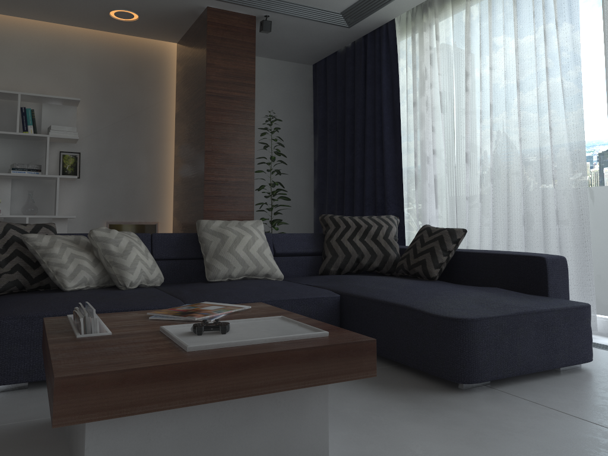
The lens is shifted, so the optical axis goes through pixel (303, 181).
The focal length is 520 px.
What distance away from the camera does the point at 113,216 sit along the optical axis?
5156 mm

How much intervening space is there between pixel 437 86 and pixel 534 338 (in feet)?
8.63

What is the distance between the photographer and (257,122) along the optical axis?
5.82 metres

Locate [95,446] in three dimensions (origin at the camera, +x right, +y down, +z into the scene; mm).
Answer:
(-470, 599, 1182)

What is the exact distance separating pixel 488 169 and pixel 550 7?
1.18 m

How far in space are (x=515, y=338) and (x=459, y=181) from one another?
2100mm

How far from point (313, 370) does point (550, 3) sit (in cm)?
313

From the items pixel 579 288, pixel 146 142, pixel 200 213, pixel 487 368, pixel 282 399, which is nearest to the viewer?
pixel 282 399

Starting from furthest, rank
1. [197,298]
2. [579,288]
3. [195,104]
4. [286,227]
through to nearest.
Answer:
[286,227] → [195,104] → [579,288] → [197,298]

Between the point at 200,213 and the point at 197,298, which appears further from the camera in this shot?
the point at 200,213

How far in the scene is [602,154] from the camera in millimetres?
3224

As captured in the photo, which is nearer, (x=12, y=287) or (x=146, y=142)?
(x=12, y=287)

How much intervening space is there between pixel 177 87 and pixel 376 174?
220 centimetres

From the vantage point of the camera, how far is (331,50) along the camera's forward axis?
567cm

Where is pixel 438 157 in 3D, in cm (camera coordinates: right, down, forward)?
(111, -20, 434)

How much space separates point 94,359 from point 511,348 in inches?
65.3

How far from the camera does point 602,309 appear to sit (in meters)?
3.18

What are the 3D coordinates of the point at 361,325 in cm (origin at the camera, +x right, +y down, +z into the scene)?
(29, 73, 264)

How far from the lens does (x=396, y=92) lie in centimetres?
479

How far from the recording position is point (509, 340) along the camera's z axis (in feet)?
7.07

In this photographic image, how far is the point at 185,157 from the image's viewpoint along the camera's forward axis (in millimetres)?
4968

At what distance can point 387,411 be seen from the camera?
1.85 metres

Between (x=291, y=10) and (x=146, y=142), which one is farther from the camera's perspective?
(x=146, y=142)
